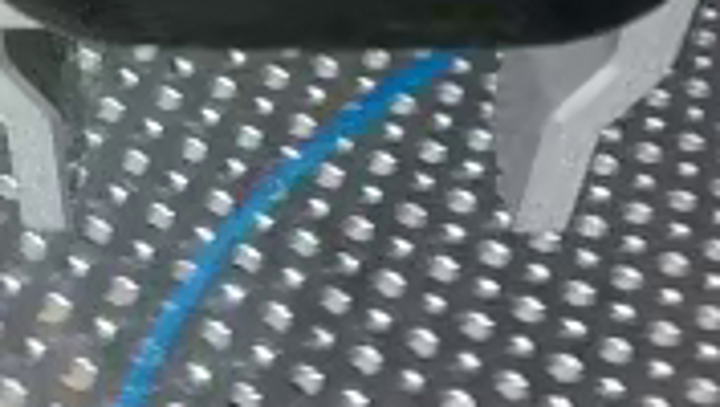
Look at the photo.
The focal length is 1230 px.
Q: What's the distance to pixel column 351, row 71 from the camera position? In centimetres, please. Digits only.
A: 41.9
Q: Is pixel column 693, row 185 nearer than 30 centimeters to the camera or not? Reply YES or NO.
A: NO.
Q: Which of these is closer to the viewer: pixel column 217, row 396 or pixel column 591, row 278?
A: pixel column 217, row 396
